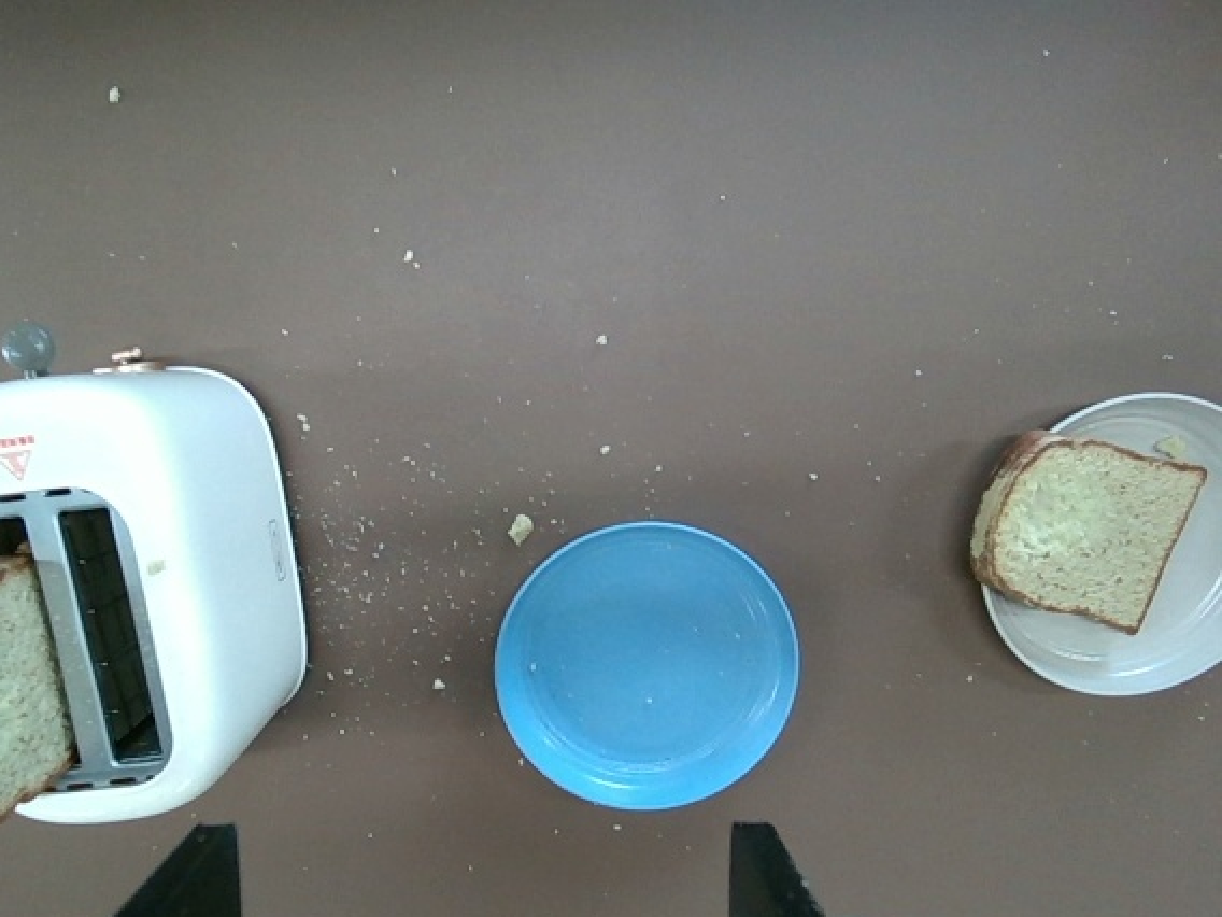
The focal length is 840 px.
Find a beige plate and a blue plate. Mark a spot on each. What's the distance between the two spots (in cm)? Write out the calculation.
Beige plate: at (1180, 646), depth ≈ 55.2 cm
Blue plate: at (646, 664), depth ≈ 56.1 cm
Gap in the image plane ≈ 35.6 cm
Depth gap = 56.1 - 55.2 = 0.9 cm
Total distance = √(gap in the image plane² + depth gap²) = √(35.6² + 0.9²) = 35.6 cm
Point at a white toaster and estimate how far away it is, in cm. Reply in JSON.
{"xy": [211, 539], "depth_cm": 41.8}
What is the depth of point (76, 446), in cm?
37.8
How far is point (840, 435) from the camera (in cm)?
53.7
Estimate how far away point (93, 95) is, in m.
0.50
